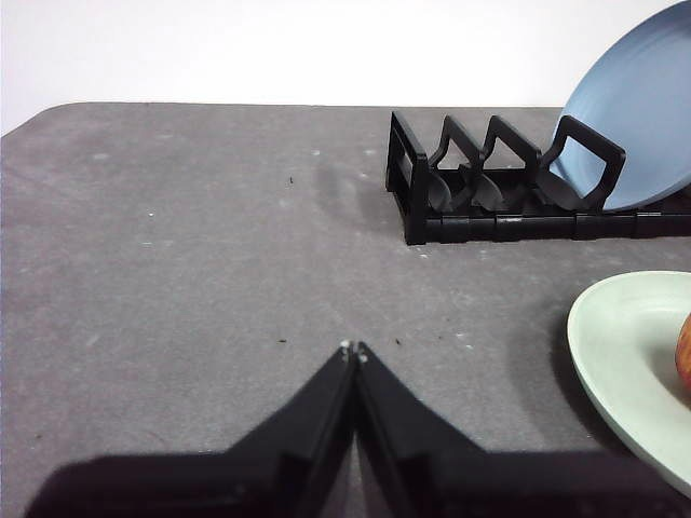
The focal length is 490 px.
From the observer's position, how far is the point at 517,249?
16.22 inches

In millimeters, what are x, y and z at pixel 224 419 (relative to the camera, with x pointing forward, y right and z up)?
(254, -67, -82)

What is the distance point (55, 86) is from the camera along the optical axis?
0.71 meters

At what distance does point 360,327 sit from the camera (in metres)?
0.32

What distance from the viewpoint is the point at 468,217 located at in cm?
41.5

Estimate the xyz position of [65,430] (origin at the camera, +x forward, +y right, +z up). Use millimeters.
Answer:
(245, -144, -85)

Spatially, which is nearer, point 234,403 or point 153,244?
point 234,403

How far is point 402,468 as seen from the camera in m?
0.07

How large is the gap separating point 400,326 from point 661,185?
0.838ft

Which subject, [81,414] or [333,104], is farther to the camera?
[333,104]

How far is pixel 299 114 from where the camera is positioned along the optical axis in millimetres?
701

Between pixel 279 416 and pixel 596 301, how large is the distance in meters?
0.29

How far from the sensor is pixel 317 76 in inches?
28.81

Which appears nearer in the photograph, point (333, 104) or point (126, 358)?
point (126, 358)

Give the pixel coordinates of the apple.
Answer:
(685, 351)

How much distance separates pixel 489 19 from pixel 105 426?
2.315 ft

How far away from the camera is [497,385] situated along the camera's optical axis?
28.3cm

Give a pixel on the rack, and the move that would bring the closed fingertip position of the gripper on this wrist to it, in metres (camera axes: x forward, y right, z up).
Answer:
[485, 188], offset (0.321, 0.121, 0.093)

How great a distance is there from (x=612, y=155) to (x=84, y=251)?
0.43 m
